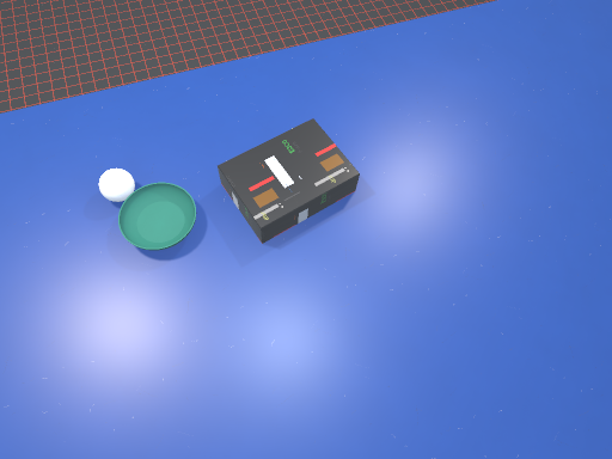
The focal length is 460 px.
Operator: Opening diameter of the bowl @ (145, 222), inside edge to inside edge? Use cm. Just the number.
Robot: 9
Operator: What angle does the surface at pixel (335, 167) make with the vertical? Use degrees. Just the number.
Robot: 90
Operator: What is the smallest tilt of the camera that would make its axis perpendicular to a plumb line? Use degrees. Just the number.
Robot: 63
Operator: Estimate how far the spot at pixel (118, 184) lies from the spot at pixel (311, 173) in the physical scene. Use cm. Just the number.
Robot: 24
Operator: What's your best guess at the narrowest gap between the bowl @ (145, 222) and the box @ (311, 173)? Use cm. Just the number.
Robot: 5
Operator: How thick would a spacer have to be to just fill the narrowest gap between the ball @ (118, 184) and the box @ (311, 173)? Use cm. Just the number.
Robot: 11
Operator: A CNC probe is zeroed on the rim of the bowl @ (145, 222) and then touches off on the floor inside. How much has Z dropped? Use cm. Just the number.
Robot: 2
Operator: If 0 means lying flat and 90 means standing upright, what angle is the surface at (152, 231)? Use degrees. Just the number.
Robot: 0
